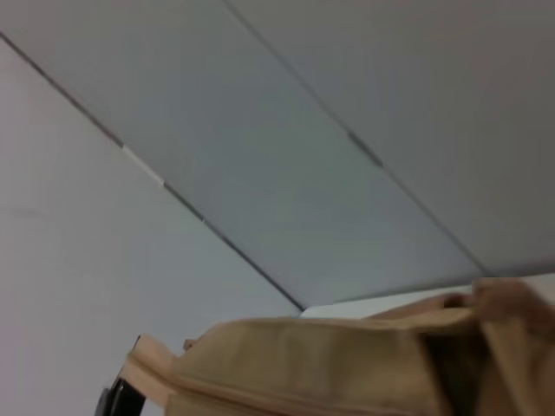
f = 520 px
### The spot at (x=211, y=223) is how far from the camera?
a: 401.1cm
b: 84.1cm
c: 141.5cm
d: 238.3cm
b: 84.1cm

### How much is the distance from the spot at (x=112, y=360) to the spot at (x=442, y=249)?
a: 94.6cm
b: 49.0cm
b: 49.0cm

### Roughly how far is the spot at (x=398, y=247) from the spot at (x=186, y=263) in the actual scene?
a: 73.9cm
b: 36.5cm
b: 36.5cm

### How much extra distance from the camera does the spot at (x=186, y=263) have compared with the spot at (x=398, y=247)?
a: 23.0cm
b: 33.6cm
c: 10.7cm
d: 15.7cm
a: 23.0cm

### Tell me: the spot at (x=442, y=249) or the spot at (x=32, y=367), which is nearer the camera?
a: the spot at (x=32, y=367)
b: the spot at (x=442, y=249)
b: the spot at (x=442, y=249)

